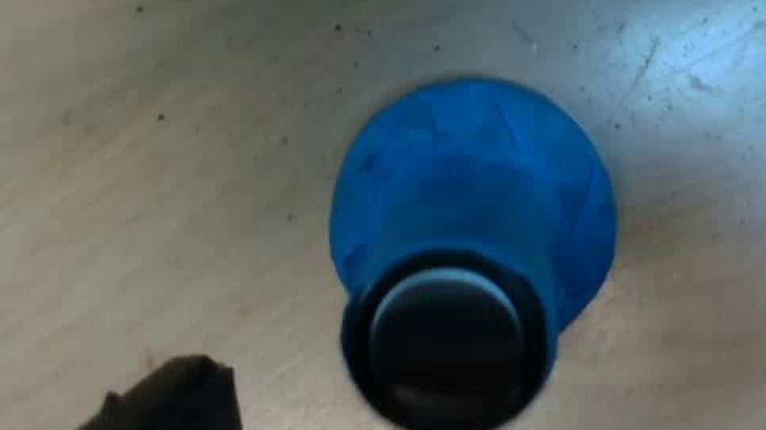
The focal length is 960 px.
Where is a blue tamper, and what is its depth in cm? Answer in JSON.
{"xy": [473, 223], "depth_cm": 11.9}
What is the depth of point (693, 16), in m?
0.174
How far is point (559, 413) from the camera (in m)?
0.188
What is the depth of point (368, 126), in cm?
16.9
